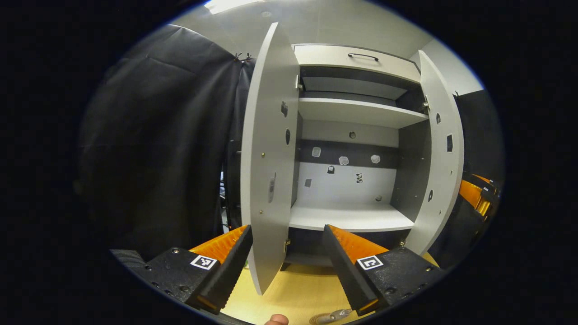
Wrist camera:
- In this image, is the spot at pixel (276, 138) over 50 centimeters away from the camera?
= nope
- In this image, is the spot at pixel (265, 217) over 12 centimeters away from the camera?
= yep
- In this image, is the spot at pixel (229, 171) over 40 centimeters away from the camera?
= yep
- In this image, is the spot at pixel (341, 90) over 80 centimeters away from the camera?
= nope
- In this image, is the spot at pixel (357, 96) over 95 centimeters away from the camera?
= nope
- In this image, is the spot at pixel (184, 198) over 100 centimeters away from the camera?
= nope
